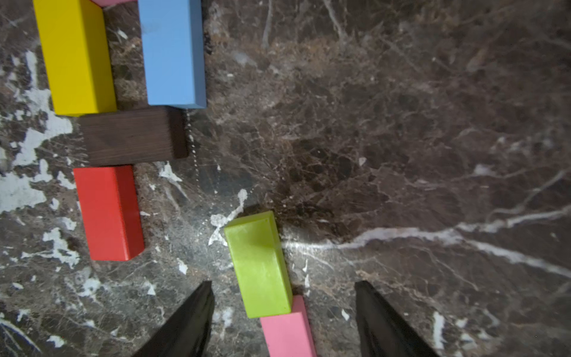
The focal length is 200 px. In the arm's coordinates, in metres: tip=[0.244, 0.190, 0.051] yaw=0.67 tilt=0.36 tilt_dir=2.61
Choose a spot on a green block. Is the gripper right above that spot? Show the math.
Green block: at (257, 263)
Spot straight below the gripper: (292, 250)
Error right in the image ~ -0.020 m
Error up in the image ~ -0.002 m
Image right, in the arm's axes = (cos(yaw), sin(yaw)) = (cos(0.67), sin(0.67)) = (0.784, 0.621)
Image up, in the arm's axes = (-sin(yaw), cos(yaw)) = (-0.621, 0.784)
Move = error right * image right + error up * image up = -0.020 * (0.784, 0.621) + (-0.002) * (-0.621, 0.784) = (-0.014, -0.014) m
New position = tip + move = (0.244, 0.190) + (-0.014, -0.014) = (0.230, 0.176) m
Length of the move = sqrt((-0.014)**2 + (-0.014)**2) = 0.01980 m
Lined up (within 0.02 m)? 0.01980 < 0.02, so yes
